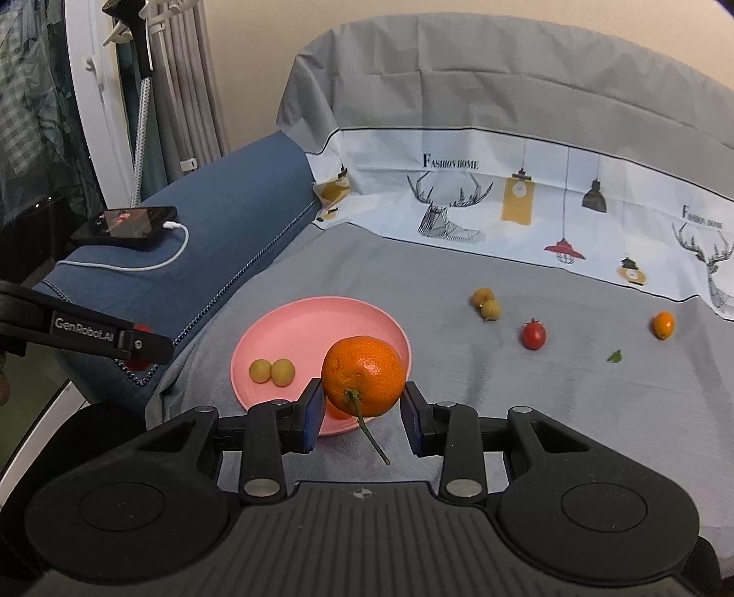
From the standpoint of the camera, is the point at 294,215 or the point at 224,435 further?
the point at 294,215

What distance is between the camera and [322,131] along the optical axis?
648mm

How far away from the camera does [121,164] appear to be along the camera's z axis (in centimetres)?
86.2

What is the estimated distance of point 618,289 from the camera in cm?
45.3

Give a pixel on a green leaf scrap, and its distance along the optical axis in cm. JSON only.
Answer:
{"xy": [615, 356], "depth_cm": 35.9}

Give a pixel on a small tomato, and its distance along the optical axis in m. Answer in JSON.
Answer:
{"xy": [533, 334], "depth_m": 0.385}

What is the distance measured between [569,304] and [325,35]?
730 millimetres

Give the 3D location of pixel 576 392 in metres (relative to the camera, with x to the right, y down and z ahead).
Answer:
(0.241, 0.096, 0.328)

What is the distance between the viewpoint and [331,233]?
59.7cm

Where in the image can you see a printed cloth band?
(527,206)

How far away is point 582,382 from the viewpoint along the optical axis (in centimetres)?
33.7

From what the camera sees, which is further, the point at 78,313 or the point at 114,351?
the point at 114,351

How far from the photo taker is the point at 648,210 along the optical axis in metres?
0.509

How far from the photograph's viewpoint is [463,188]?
64.2 cm

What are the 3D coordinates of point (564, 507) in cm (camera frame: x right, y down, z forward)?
(3.6, 3.6, 4.6)

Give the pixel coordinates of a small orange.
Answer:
[664, 323]

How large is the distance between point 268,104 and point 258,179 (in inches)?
22.49

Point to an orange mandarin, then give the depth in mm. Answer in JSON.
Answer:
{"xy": [364, 376], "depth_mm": 130}

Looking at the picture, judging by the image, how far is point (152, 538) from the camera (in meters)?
0.038

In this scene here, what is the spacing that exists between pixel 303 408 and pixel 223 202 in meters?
0.444

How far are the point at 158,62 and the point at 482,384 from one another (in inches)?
37.49

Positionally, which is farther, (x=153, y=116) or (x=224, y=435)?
(x=153, y=116)
